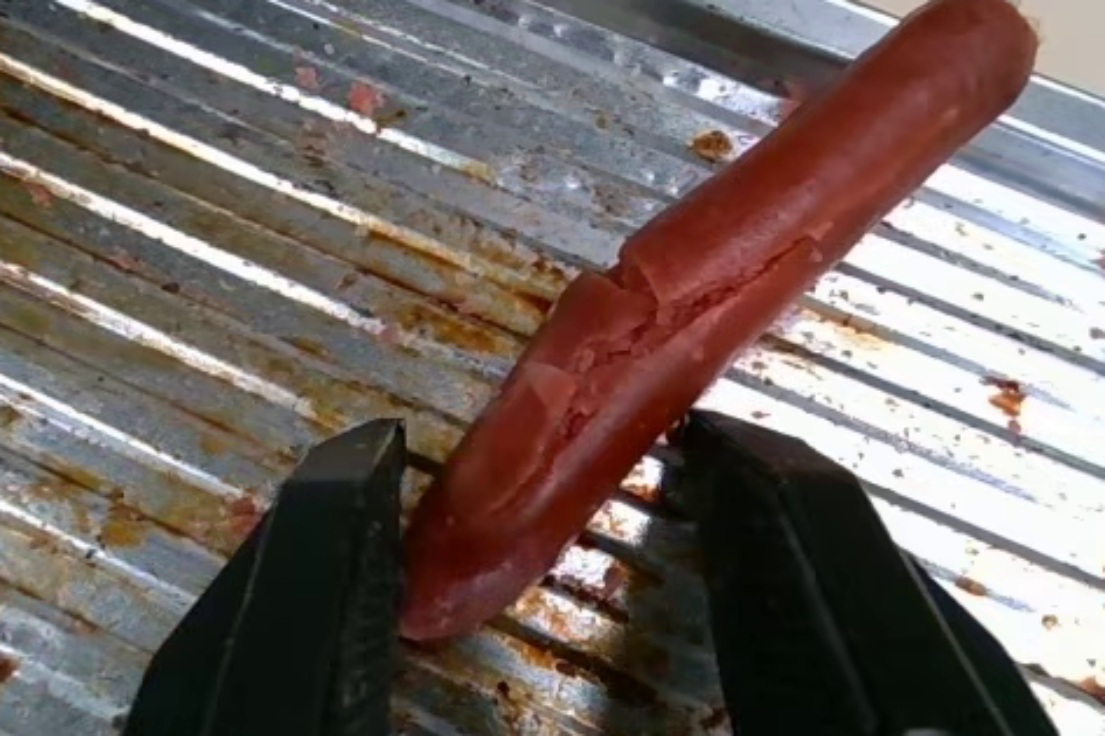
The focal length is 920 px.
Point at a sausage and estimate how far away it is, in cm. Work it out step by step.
Pixel: (713, 293)
Edge pixels: (629, 241), (740, 352)
Size in the image = √((740 − 629)² + (352 − 241)²) = 157 px
Physical size ≈ 1.7 cm
Distance = focal length × physical size ÷ size in the image = 920 × 1.7 ÷ 157 = 10.0 cm
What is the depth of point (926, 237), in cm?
11.8
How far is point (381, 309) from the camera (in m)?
0.114
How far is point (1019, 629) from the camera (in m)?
0.102
